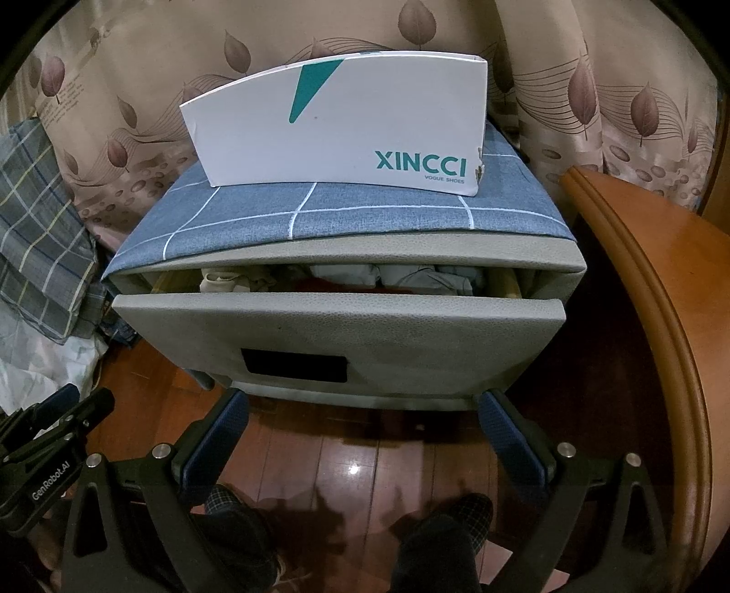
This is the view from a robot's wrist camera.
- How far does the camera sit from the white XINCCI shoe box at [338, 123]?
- Around 18.3 cm.
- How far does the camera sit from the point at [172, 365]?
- Around 65.8 cm.
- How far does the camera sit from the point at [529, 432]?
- Around 7.3 cm.
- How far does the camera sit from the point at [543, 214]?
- Around 18.0 cm.
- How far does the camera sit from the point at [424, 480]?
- Around 44.9 cm.
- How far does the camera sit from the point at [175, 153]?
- Around 44.0 cm.
